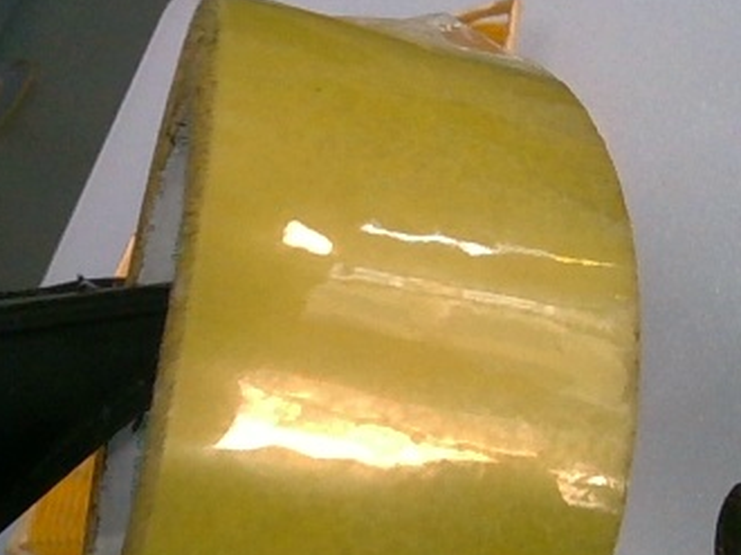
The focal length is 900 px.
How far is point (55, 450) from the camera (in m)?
0.151
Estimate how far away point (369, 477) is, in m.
0.084
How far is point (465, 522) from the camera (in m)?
0.086
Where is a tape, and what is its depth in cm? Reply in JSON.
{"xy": [355, 515], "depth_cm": 8.4}
